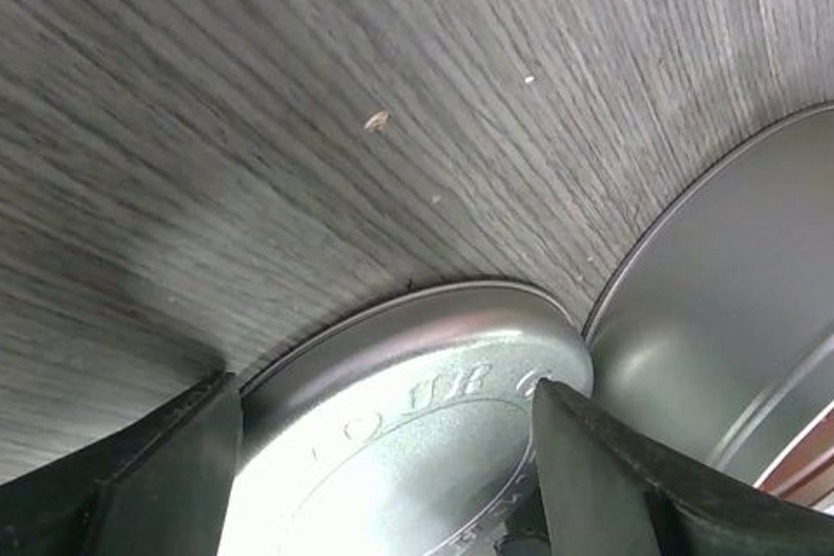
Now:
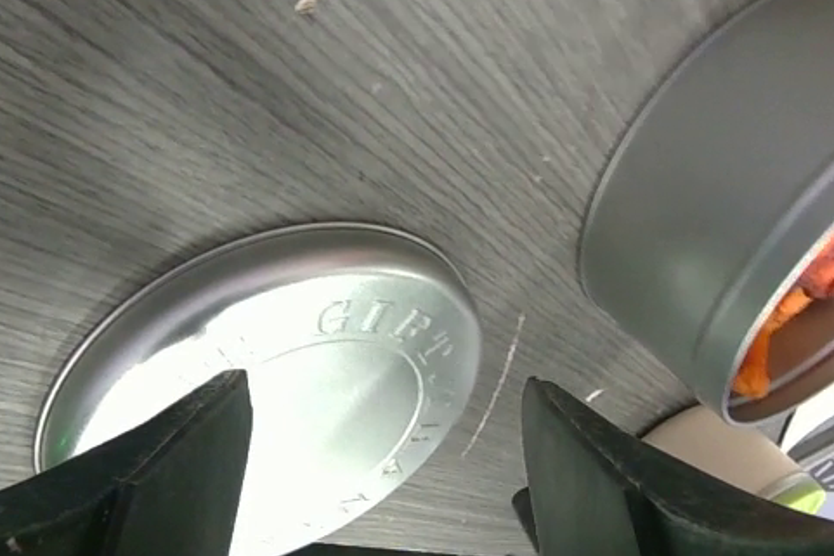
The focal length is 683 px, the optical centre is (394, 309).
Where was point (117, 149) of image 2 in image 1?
[165, 269]
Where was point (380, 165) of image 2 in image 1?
[430, 272]
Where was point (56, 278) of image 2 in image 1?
[86, 397]
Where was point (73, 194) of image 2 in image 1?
[114, 315]
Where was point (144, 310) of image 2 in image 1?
hidden
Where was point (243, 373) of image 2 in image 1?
moved
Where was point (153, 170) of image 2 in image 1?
[200, 288]
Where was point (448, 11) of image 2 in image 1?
[515, 124]
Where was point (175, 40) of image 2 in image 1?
[239, 161]
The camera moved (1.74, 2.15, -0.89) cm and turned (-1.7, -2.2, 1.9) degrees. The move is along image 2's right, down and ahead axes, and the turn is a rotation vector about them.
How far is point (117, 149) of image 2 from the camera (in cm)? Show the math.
Same point in image 1: (165, 269)
Lens distortion: small
Without the rotation = (165, 269) rotated by (1.7, 2.2, -1.9) degrees = (192, 256)
Disparity in y = 256 - 149 = 107 px
Pixels from centre = 256 - 309 = -53 px
Depth = (focal length * move down - pixels from centre * move ahead) / disparity = (683 * 2.15 - (-53) * (-0.89)) / 107 = (1468.45 - 47.17) / 107 = 1421.28 / 107 = 13.3 cm
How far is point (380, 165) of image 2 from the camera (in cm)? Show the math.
Same point in image 1: (430, 272)
Lens distortion: small
Without the rotation = (430, 272) rotated by (1.7, 2.2, -1.9) degrees = (455, 250)
Disparity in y = 250 - 165 = 85 px
Pixels from centre = 250 - 309 = -59 px
Depth = (focal length * move down - pixels from centre * move ahead) / disparity = (683 * 2.15 - (-59) * (-0.89)) / 85 = (1468.45 - 52.51) / 85 = 1415.94 / 85 = 16.7 cm
